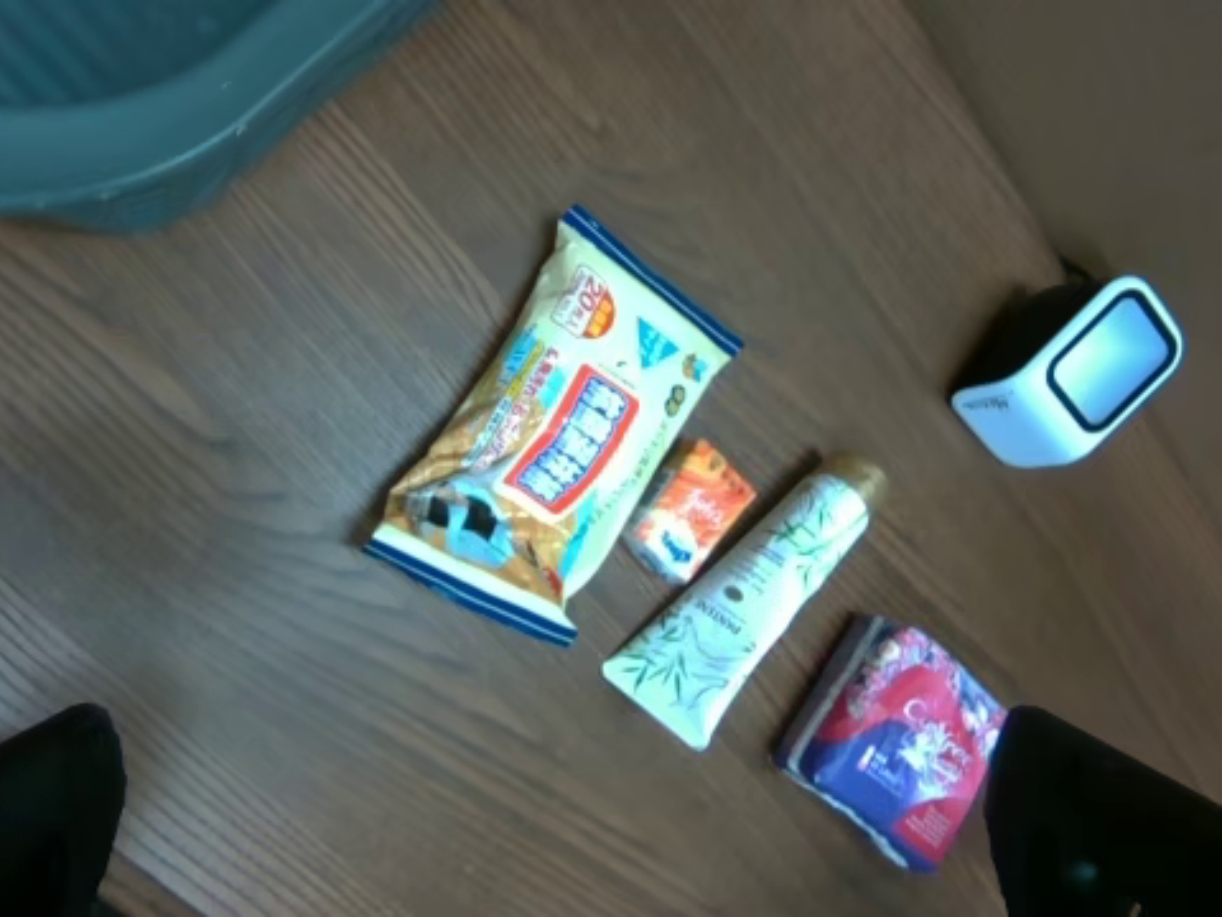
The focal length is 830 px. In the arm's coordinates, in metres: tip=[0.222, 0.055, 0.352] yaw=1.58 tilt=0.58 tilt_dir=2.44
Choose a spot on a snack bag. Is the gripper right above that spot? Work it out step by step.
Snack bag: at (512, 505)
Going straight down, the gripper lands at: (260, 506)
Gap right in the image ≈ 0.133 m
Gap up in the image ≈ 0.000 m
Image right, in the arm's axes = (cos(yaw), sin(yaw)) = (cos(1.58), sin(1.58)) = (-0.009, 1.000)
Image up, in the arm's axes = (-sin(yaw), cos(yaw)) = (-1.000, -0.009)
Move = gap right · image right + gap up · image up = 0.133 · (-0.009, 1.000) + 0.000 · (-1.000, -0.009) = (-0.001, 0.133) m
Goal = tip + move = (0.222, 0.055) + (-0.001, 0.133) = (0.221, 0.188) m
Length of the move = √((-0.001)² + 0.133²) = 0.133 m
Lined up (within 0.02 m)? 0.133 ≥ 0.02, so no
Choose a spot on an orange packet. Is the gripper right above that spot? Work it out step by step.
Orange packet: at (698, 500)
Going straight down, the gripper lands at: (260, 506)
Gap right in the image ≈ 0.247 m
Gap up in the image ≈ 0.002 m
Image right, in the arm's axes = (cos(yaw), sin(yaw)) = (cos(1.58), sin(1.58)) = (-0.009, 1.000)
Image up, in the arm's axes = (-sin(yaw), cos(yaw)) = (-1.000, -0.009)
Move = gap right · image right + gap up · image up = 0.247 · (-0.009, 1.000) + 0.002 · (-1.000, -0.009) = (-0.004, 0.247) m
Goal = tip + move = (0.222, 0.055) + (-0.004, 0.247) = (0.218, 0.302) m
Length of the move = √((-0.004)² + 0.247²) = 0.247 m
Lined up (within 0.02 m)? 0.247 ≥ 0.02, so no
